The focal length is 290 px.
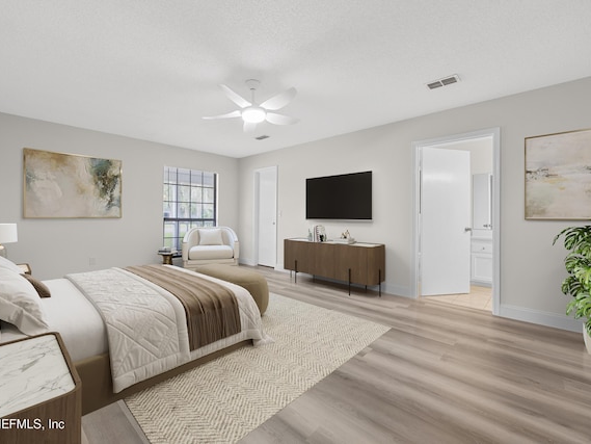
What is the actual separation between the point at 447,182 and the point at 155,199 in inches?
193

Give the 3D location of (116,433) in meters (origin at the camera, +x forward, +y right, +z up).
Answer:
(1.47, -0.92, -1.09)

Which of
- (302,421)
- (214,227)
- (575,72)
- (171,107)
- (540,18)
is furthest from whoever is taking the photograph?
(214,227)

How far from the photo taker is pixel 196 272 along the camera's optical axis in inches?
123

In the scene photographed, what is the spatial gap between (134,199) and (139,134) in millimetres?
1120

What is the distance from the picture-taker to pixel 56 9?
1906 mm

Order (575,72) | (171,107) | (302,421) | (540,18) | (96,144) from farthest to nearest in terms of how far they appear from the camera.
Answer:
(96,144), (171,107), (575,72), (540,18), (302,421)

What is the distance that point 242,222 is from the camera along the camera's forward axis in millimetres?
6738

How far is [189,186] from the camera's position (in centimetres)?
618

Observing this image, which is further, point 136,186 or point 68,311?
point 136,186

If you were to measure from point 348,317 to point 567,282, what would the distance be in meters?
1.97

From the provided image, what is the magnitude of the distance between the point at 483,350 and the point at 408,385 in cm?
98

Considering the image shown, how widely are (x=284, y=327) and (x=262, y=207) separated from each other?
151 inches

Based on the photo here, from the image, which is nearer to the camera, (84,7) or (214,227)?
(84,7)

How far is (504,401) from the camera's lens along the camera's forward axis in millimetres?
1834

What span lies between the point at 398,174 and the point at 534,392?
114 inches

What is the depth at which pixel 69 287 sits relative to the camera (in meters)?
2.36

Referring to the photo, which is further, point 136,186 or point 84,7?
point 136,186

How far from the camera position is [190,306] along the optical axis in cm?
207

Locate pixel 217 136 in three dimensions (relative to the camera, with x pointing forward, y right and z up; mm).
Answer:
(4927, -1341, 1459)

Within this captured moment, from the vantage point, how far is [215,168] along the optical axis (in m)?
6.30

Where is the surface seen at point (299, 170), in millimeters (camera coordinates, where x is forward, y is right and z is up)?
(5539, 69, 989)

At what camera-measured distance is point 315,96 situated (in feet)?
10.9
